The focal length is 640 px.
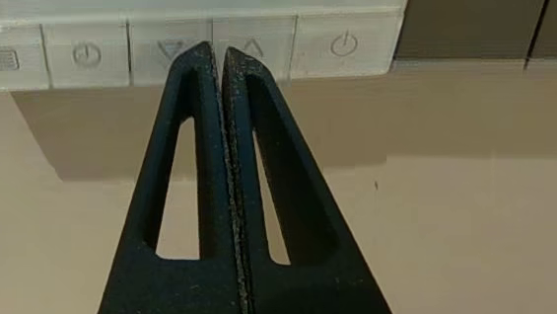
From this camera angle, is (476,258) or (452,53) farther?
(476,258)

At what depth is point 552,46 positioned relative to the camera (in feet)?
0.47

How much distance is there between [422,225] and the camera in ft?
0.68

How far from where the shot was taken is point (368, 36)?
0.427 feet

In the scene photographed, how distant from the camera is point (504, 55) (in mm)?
142

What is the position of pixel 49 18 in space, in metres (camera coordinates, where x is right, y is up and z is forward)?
(-0.043, 0.026, 0.114)

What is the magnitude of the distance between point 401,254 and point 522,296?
0.06m

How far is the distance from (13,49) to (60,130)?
4.2cm

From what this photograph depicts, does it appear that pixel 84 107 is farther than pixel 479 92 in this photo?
No

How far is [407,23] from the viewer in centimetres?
13.2

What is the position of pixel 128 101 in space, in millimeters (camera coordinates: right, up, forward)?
(-37, 14, 154)

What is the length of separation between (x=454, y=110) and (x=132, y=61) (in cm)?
9.1

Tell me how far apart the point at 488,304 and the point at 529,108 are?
0.09 meters

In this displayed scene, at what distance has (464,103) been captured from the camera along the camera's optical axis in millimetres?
177

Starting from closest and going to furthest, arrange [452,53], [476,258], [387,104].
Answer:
[452,53] → [387,104] → [476,258]

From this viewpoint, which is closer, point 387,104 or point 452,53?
point 452,53

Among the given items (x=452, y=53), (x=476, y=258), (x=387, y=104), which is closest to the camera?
(x=452, y=53)

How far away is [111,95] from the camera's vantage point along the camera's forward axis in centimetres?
15.2

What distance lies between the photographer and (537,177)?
7.95 inches

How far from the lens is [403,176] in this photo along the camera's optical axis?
0.19 metres

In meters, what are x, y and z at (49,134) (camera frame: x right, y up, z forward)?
(-0.058, 0.005, 0.156)

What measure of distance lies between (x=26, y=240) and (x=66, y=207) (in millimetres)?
18

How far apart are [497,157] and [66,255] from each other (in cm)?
12.7
